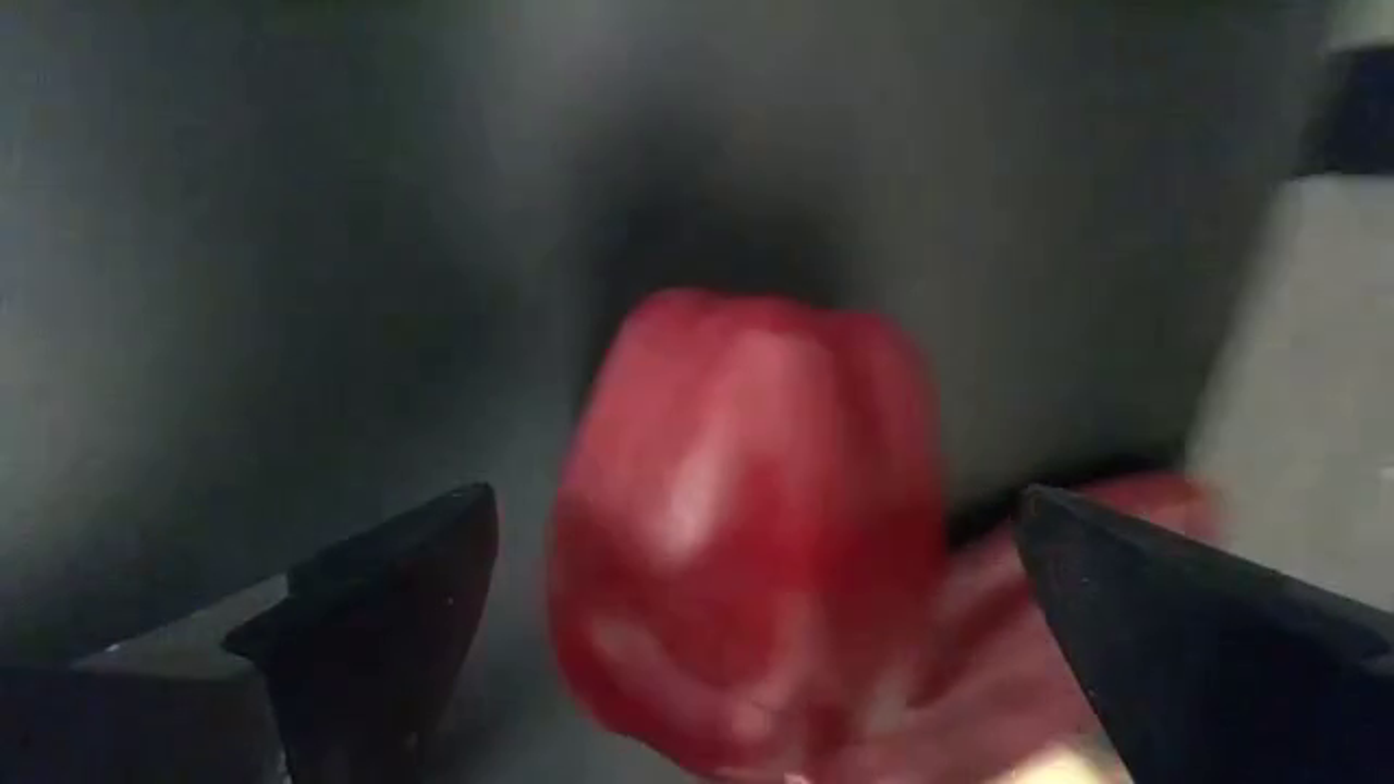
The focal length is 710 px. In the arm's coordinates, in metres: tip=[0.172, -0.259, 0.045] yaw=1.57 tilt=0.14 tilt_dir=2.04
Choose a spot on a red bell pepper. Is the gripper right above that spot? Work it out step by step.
Red bell pepper: at (741, 523)
Where the gripper would land: (767, 521)
Gap right in the picture ≈ -0.004 m
Gap up in the picture ≈ 0.001 m
Picture right, in the arm's axes = (cos(yaw), sin(yaw)) = (cos(1.57), sin(1.57)) = (0.001, 1.000)
Picture up, in the arm's axes = (-sin(yaw), cos(yaw)) = (-1.000, 0.001)
Move = gap right * picture right + gap up * picture up = -0.004 * (0.001, 1.000) + 0.001 * (-1.000, 0.001) = (-0.001, -0.004) m
Target = tip + move = (0.172, -0.259) + (-0.001, -0.004) = (0.171, -0.263) m
Distance to move = sqrt((-0.001)^2 + (-0.004)^2) = 0.004 m
Lined up (within 0.02 m)? 0.004 < 0.02, so yes
